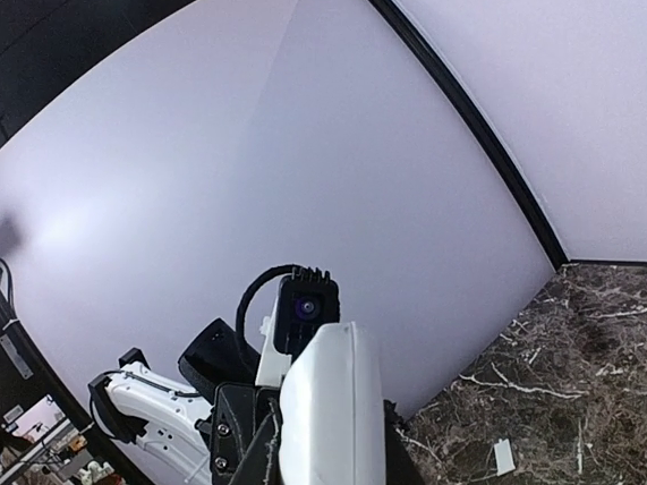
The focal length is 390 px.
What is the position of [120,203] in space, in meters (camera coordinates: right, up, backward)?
(-0.371, 0.070, -0.642)

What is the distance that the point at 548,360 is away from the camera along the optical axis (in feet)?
1.800

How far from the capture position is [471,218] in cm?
77.3

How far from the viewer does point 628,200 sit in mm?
529

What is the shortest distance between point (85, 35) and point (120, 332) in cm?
242.7

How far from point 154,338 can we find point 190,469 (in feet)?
0.899

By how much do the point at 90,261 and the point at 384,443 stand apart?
71.3cm

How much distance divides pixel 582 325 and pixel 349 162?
522 millimetres

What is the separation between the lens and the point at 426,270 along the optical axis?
74.9cm

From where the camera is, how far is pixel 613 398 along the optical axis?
38.8 cm

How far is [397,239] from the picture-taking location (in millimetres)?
738

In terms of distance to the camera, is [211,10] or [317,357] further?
[211,10]

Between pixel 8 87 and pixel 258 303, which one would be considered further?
pixel 8 87

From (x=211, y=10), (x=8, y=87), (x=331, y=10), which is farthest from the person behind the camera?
(x=8, y=87)

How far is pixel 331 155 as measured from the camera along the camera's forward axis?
0.717m

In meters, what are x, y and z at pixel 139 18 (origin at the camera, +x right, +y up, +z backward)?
(-1.299, 1.568, -2.212)

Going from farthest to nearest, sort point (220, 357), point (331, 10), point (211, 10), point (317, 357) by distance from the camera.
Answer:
point (331, 10), point (211, 10), point (220, 357), point (317, 357)

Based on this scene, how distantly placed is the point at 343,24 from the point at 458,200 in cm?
44.1

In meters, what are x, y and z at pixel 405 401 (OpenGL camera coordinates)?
(0.165, -0.325, -0.735)

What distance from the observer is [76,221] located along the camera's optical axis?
624mm

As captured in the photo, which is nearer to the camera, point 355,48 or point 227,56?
point 227,56

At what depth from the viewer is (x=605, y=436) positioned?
0.351m

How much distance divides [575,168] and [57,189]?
0.977 m
